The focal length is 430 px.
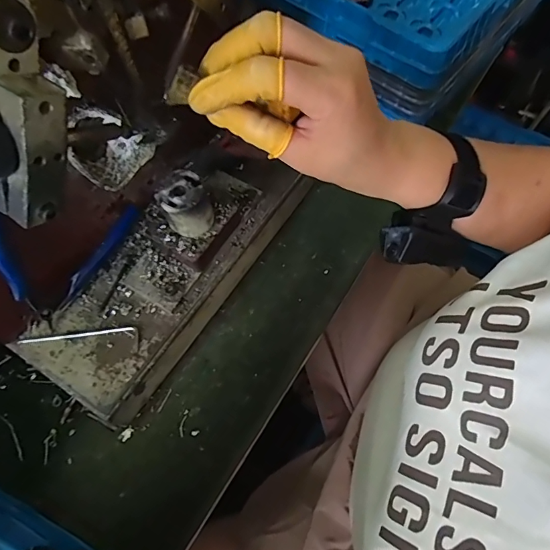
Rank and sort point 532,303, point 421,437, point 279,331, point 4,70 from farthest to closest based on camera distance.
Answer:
point 279,331
point 421,437
point 532,303
point 4,70

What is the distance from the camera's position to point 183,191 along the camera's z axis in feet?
1.02

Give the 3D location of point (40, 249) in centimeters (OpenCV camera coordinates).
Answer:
(-16.8, -1.8, 31.9)

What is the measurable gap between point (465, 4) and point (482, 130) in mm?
433

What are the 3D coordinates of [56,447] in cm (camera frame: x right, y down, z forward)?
(-17.3, 13.8, 35.1)

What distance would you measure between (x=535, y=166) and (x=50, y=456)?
1.463ft

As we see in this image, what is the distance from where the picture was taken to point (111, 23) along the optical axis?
7.63 inches

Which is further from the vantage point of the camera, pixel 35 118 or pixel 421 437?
pixel 421 437

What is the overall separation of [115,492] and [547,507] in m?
0.29

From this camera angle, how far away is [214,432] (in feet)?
1.16

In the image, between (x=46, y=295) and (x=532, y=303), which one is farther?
(x=46, y=295)

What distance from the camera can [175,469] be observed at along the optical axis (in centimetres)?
34.0

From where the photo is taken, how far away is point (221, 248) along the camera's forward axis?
0.37 metres

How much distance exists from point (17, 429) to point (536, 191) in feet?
1.49

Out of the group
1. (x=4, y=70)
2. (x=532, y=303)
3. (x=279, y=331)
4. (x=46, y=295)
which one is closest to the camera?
(x=4, y=70)

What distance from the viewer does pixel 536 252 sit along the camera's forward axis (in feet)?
0.88

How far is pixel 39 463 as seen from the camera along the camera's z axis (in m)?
0.34

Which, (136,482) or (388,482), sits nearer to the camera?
(388,482)

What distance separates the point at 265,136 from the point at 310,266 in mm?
182

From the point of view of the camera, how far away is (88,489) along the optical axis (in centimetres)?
33.8

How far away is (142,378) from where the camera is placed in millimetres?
327

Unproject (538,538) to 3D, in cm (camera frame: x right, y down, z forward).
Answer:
(12.4, 12.5, 19.4)

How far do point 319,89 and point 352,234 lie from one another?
0.697ft
